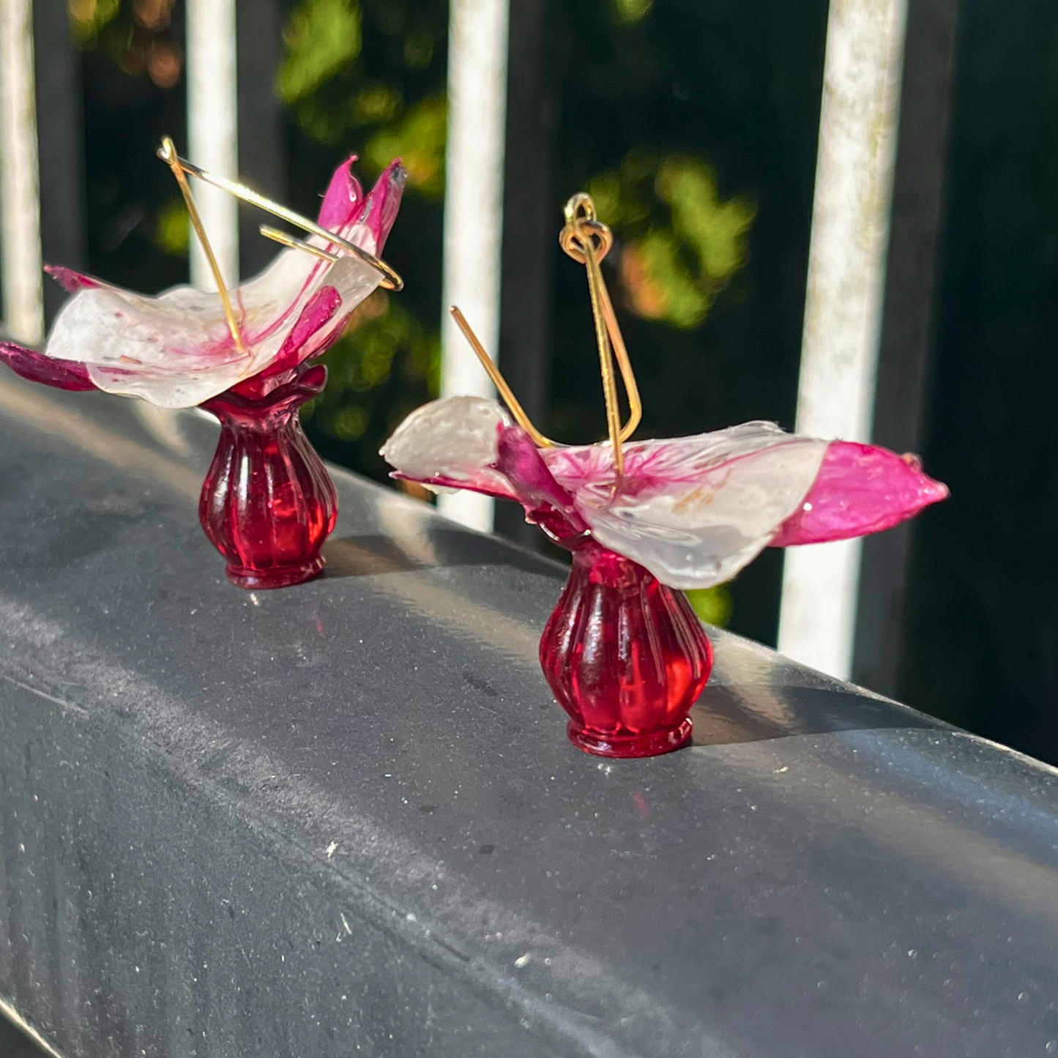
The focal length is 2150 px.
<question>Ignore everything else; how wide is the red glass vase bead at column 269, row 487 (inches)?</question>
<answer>0.4</answer>
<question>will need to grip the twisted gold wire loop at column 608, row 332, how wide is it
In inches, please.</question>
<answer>0.4</answer>
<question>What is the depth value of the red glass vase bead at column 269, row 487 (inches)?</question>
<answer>6.2</answer>
